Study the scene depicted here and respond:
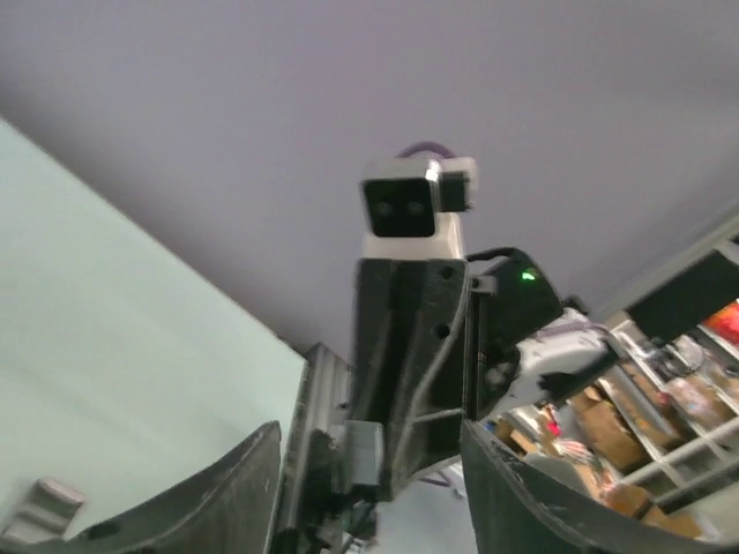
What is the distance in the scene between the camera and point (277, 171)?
74.5 cm

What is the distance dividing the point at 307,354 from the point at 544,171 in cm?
50.4

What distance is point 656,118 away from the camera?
0.704 m

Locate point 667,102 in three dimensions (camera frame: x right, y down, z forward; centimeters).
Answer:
(45.6, -27.6, 69.1)

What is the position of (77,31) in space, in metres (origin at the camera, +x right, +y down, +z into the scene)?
(-0.404, -0.340, 0.611)

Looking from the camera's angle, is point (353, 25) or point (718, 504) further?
point (718, 504)

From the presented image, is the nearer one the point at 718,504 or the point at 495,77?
the point at 495,77

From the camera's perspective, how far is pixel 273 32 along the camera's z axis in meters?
0.627

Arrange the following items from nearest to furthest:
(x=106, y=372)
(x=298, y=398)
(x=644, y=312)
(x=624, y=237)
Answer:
(x=106, y=372), (x=298, y=398), (x=624, y=237), (x=644, y=312)

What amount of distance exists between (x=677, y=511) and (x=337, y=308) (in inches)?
171.73

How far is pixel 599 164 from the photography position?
755mm

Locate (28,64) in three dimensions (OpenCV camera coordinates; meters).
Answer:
(-0.482, -0.302, 0.625)

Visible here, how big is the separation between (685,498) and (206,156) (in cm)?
470.0

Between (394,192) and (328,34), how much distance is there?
0.499 m

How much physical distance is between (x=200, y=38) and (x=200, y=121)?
11.8 cm

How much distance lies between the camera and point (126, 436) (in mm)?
404

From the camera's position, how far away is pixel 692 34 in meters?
0.641

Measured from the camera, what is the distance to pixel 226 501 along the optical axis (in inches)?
3.56

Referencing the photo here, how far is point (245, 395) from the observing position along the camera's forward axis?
53.7cm

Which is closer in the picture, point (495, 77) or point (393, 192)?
point (393, 192)

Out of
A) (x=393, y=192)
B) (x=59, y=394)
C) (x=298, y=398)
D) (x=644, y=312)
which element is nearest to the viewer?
(x=393, y=192)

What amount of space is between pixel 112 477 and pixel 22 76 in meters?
0.589

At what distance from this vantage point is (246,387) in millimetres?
547
